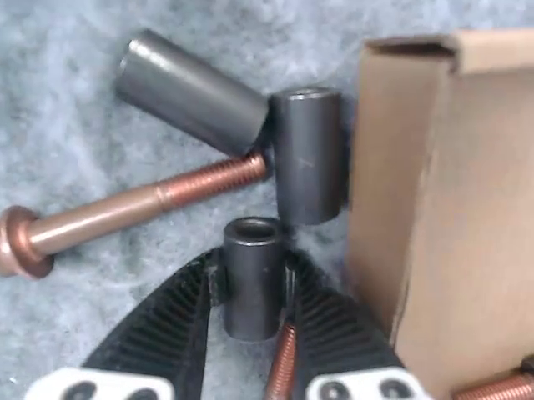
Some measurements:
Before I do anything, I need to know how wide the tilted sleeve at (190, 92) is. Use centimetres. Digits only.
1.9
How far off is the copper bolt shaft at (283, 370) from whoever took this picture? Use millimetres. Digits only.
132
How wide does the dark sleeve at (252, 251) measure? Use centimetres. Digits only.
1.7
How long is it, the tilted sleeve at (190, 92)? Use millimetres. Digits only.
39
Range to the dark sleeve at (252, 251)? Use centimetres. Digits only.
10.5
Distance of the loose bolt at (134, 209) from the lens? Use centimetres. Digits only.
11.2
